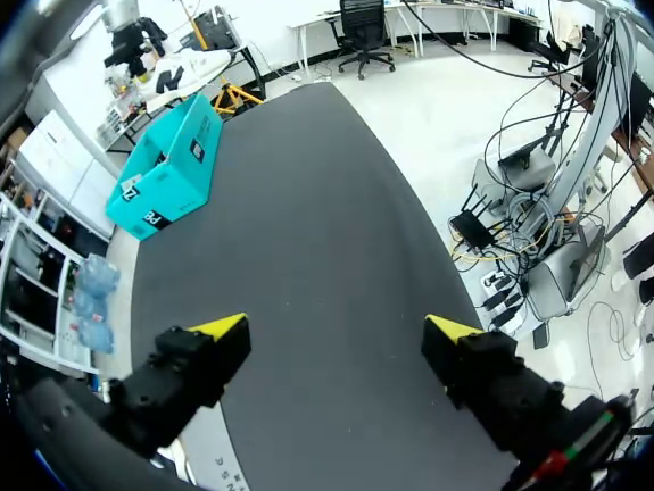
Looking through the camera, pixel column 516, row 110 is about 52.8 in away.
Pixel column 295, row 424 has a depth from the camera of 10.5 in.
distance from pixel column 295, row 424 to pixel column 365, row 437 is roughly 3.9 in
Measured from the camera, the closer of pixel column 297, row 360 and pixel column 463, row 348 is pixel column 463, row 348.
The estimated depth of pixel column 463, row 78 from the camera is 66.4 in.
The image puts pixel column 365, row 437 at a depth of 9.3 in.
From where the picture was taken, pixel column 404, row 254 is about 13.3 in away.
